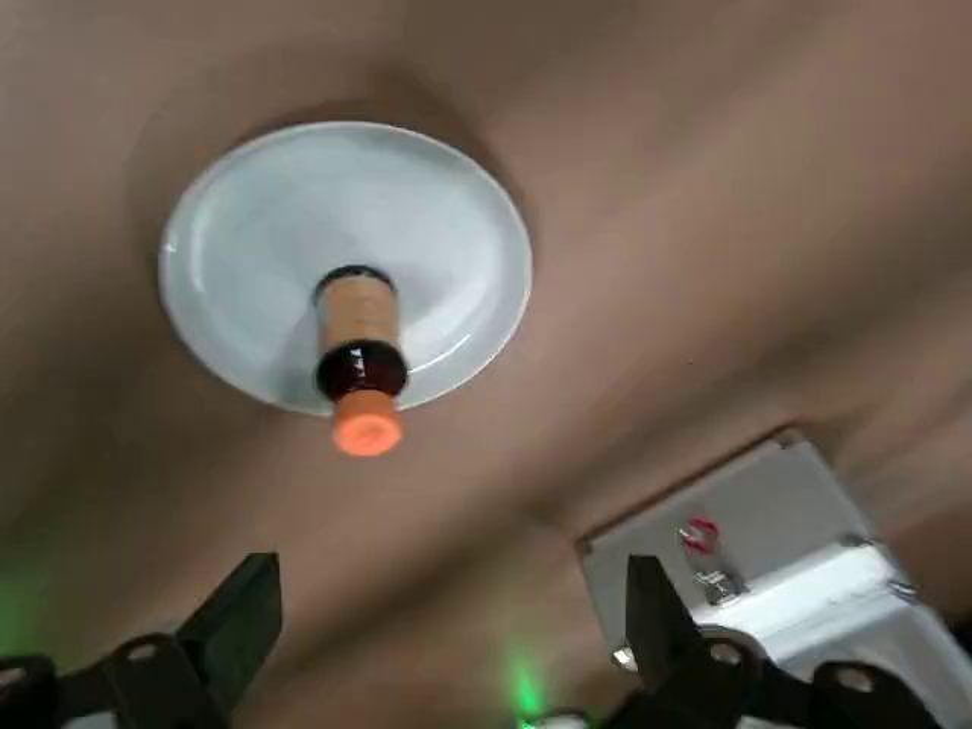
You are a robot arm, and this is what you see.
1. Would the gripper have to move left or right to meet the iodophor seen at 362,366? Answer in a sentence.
From the hand's current position, the iodophor seen at 362,366 is to the left.
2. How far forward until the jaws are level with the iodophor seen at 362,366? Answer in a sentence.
The axial distance from the jaws to the iodophor seen at 362,366 is 11.6 cm.
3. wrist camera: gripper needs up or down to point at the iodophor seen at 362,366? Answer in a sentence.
In my own camera frame, to point at the iodophor seen at 362,366 I have to go up.
